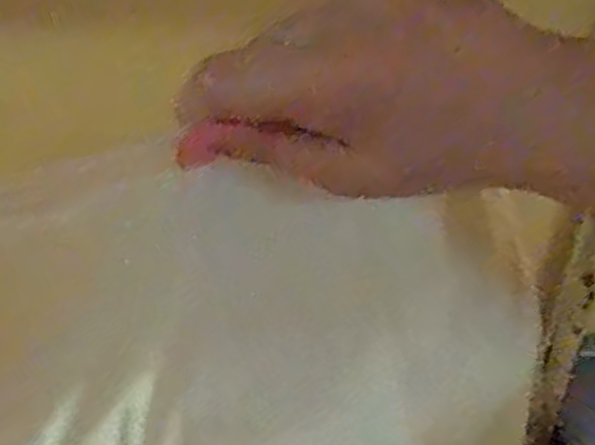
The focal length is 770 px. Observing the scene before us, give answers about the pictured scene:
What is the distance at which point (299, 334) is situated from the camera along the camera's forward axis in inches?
11.79

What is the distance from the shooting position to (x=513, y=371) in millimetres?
362

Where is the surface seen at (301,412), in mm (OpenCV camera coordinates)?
(1, 77, 307)

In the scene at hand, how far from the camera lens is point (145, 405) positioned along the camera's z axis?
0.930ft

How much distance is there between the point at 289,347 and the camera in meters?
0.300

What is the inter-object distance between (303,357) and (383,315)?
36 millimetres

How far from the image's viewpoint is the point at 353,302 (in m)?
0.302

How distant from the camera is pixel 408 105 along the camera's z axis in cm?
56.1

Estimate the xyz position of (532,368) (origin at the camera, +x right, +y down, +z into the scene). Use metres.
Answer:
(0.106, 0.068, 0.368)

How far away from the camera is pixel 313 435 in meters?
0.311

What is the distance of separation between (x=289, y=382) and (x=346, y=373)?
2.3cm

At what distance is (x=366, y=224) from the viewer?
0.292m

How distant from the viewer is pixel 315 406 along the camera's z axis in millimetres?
309

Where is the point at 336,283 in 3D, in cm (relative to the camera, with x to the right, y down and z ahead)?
(1.4, 2.4, 29.8)
